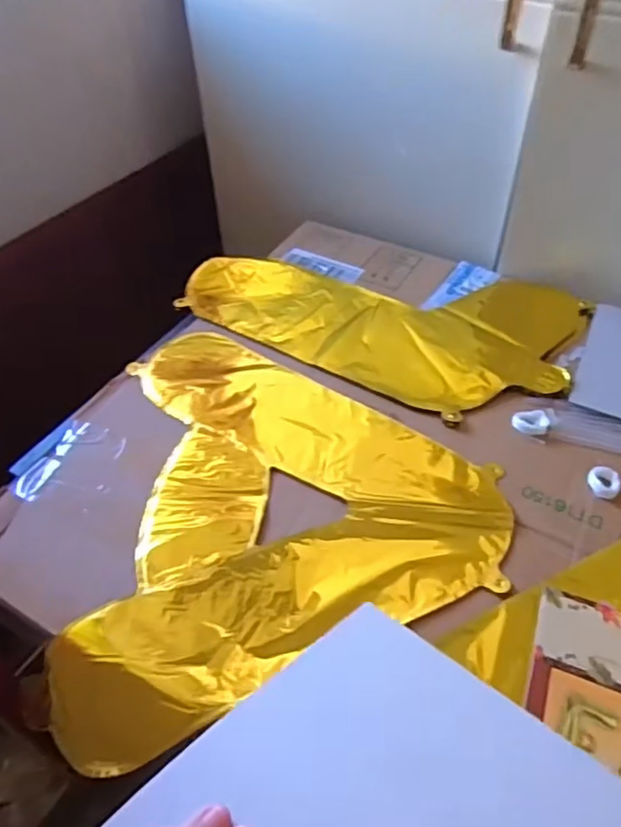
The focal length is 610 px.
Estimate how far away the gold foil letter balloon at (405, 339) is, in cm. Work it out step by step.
Opposite edges: (176, 300), (581, 334)
Physical span: about 44.6 cm
Span in the image = sqrt((581 - 176)^2 + (334 - 300)^2) = 406 px
Distance from the camera = focal length * physical span / span in the image = 610 * 44.6 / 406 = 67.0 cm
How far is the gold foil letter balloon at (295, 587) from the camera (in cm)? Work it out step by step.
Opposite edges: (58, 747), (498, 470)
Physical span: about 43.3 cm
Span in the image = sqrt((498 - 58)^2 + (747 - 470)^2) = 520 px
Distance from the camera = focal length * physical span / span in the image = 610 * 43.3 / 520 = 50.8 cm
